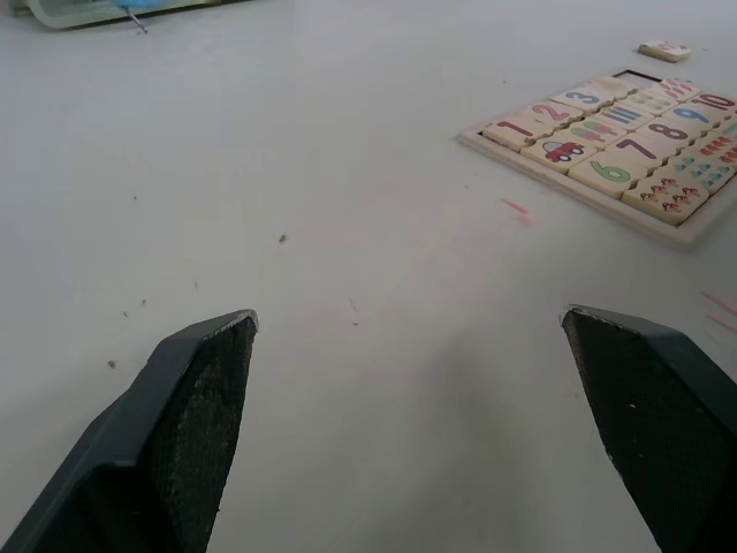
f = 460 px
Is the gap between the camera and the spot at pixel <491, 133> smaller than 0.11 meters? True or false? False.
is the spot at pixel <643, 107> closer than 0.45 meters to the camera
True or false? True.
Distance of the spot at pixel <451, 480> from the lens? Answer in m. Roughly is fine. 0.11 meters.
The spot at pixel <700, 62> — depth? Answer in m. Roughly is fine. 0.37 meters.
Guess how far the spot at pixel <589, 317> is from the lens. Answer in m. Roughly is fine. 0.09 meters.
is the spot at pixel <491, 187> further away than 0.1 meters from cam
True or false? True.
how far away is the spot at pixel <513, 471> from the camera in this shot
Answer in m. Roughly is fine. 0.12 meters.
